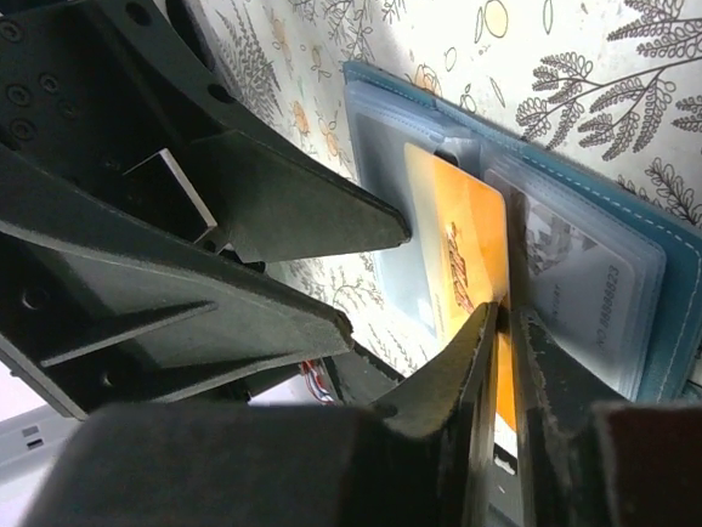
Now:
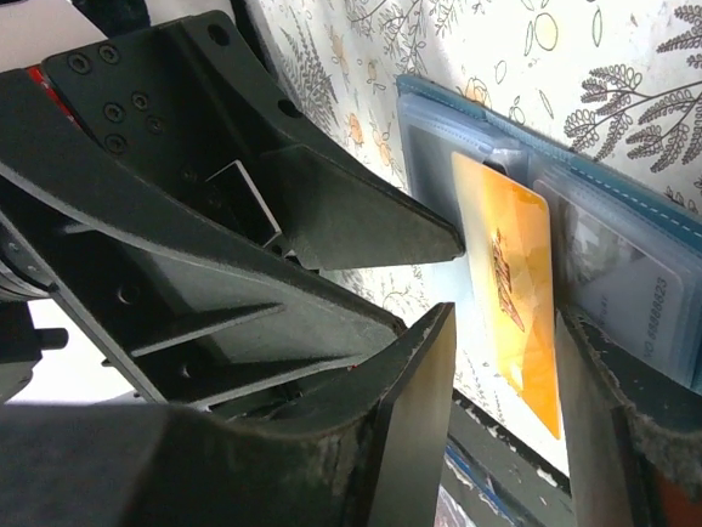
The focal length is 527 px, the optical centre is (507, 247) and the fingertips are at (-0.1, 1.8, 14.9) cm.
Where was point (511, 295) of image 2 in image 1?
[467, 289]
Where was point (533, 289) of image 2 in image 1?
[489, 283]
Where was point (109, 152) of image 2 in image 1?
[14, 139]
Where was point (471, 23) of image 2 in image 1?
[420, 9]
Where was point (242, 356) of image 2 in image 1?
[171, 360]
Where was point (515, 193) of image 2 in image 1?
[468, 184]
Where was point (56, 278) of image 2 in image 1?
out of view
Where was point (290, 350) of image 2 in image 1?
[225, 350]
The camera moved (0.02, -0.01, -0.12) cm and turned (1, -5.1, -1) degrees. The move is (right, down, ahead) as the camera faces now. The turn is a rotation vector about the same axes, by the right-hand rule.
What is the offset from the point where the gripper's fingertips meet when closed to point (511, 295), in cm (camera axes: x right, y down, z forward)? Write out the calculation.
Same point in image 1: (467, 289)
Lens distortion: small
Without the rotation = (467, 289) rotated by (-1, 5.1, 1) degrees = (513, 298)
Parallax in y = 298 - 295 = 3 px, too small to triangulate
Depth ≈ 16.5 cm
Right of the camera = (x - centre x) × depth / focal length = (511 - 507) × 16.5 / 527 = 0.1 cm
Down from the camera = (y - centre y) × depth / focal length = (295 - 247) × 16.5 / 527 = 1.5 cm
Offset = (right, down, depth) - fingertips = (0.1, 1.5, 16.5) - (-0.1, 1.8, 14.9) = (0.2, -0.3, 1.6) cm
If I closed now, would that point be between the fingertips? maybe
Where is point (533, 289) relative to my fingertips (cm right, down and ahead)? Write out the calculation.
Same point in image 1: (489, 283)
Lens distortion: small
Without the rotation = (489, 283) rotated by (-1, 5.1, 1) degrees = (535, 292)
Parallax in y = 292 - 289 = 3 px, too small to triangulate
Depth ≈ 15.4 cm
Right of the camera = (x - centre x) × depth / focal length = (533 - 507) × 15.4 / 527 = 0.8 cm
Down from the camera = (y - centre y) × depth / focal length = (289 - 247) × 15.4 / 527 = 1.2 cm
Offset = (right, down, depth) - fingertips = (0.8, 1.2, 15.4) - (-0.1, 1.8, 14.9) = (0.9, -0.6, 0.5) cm
If I closed now, would that point be between the fingertips? maybe
